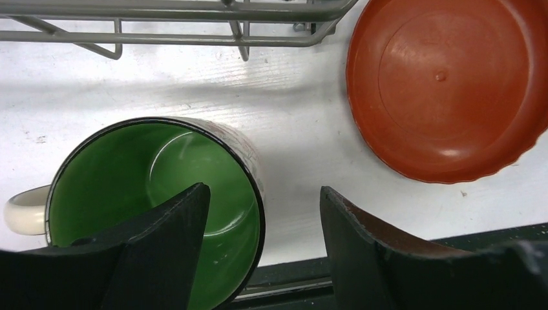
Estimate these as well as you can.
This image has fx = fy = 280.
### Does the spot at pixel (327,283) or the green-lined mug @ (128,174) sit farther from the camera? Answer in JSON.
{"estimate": "spot at pixel (327,283)"}

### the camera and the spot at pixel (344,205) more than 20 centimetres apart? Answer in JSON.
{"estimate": false}

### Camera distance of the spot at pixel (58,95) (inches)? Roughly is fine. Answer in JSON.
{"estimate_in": 9}

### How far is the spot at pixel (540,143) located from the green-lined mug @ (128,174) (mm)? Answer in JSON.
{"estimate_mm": 336}

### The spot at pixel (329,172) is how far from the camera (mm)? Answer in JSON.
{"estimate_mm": 239}

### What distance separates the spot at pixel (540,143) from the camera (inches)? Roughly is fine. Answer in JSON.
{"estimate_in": 9}

